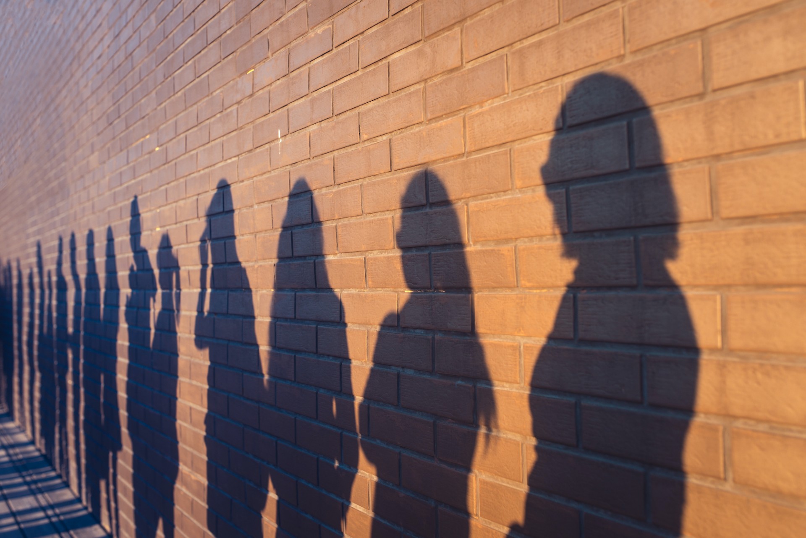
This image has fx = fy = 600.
How far from the camera would you say the tan brick near x=642, y=200 is?
Answer:
Roughly 77.7cm.
Give an estimate of the distance between the tan brick near x=642, y=200 and the brick near x=655, y=439.
Answer:
Best guess: 30.4cm.
